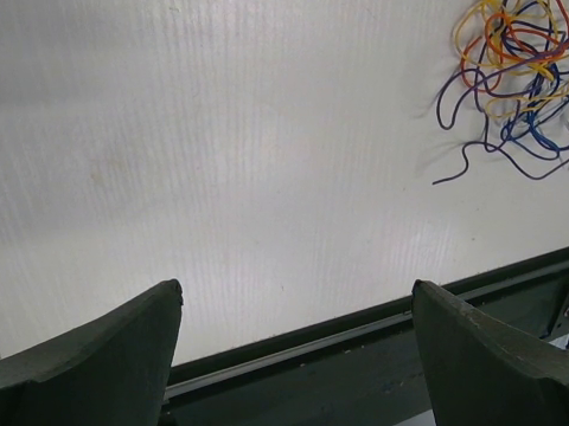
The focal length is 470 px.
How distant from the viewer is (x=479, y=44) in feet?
0.932

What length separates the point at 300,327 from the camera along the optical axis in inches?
13.06

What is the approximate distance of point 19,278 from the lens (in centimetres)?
22.9

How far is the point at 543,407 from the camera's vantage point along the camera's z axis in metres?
0.067

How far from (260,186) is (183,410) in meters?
0.170

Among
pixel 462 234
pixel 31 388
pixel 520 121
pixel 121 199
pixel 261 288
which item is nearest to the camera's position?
pixel 31 388

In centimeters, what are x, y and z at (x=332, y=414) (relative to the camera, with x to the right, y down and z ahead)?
(4.2, 17.6, 39.4)

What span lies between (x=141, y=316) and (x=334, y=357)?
0.275 metres

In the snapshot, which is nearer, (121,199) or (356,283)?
(121,199)

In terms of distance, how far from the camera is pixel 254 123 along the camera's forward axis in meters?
0.245

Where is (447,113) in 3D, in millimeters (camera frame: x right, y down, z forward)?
(105, -64, 298)

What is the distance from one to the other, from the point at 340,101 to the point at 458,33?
0.083m

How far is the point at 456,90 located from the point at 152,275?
217mm

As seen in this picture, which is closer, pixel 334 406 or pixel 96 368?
pixel 96 368

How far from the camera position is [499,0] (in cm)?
27.5

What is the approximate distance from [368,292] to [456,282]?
0.096 meters

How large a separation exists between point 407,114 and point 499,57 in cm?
7.3

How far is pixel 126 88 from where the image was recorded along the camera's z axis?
0.211 m

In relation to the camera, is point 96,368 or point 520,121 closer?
point 96,368

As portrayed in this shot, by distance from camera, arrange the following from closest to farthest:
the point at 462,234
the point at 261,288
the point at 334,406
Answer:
1. the point at 261,288
2. the point at 462,234
3. the point at 334,406

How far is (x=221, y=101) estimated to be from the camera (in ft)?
0.761

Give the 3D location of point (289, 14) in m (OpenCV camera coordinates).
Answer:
(0.003, -0.095, 0.227)

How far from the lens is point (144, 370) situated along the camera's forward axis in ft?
0.375
